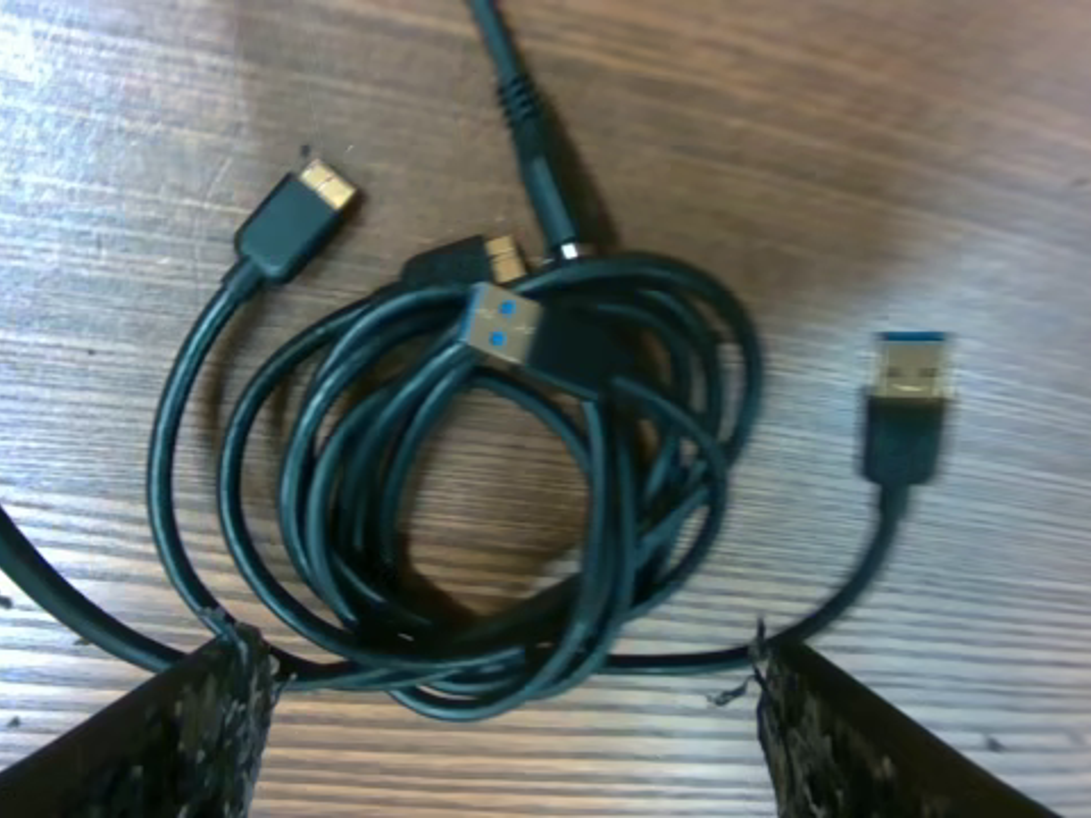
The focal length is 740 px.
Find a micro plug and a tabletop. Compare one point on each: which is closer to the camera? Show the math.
Micro plug: pixel (296, 221), depth ≈ 15.9 cm
Tabletop: pixel (1071, 157), depth ≈ 19.7 cm
Compare the depths: 15.9 < 19.7
Closer to the camera: micro plug
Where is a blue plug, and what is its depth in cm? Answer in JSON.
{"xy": [505, 323], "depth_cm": 13.8}
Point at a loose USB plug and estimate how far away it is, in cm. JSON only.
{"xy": [908, 410], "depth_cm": 20.8}
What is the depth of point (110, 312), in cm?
16.7
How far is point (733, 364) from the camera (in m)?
0.196
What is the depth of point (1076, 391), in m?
0.218
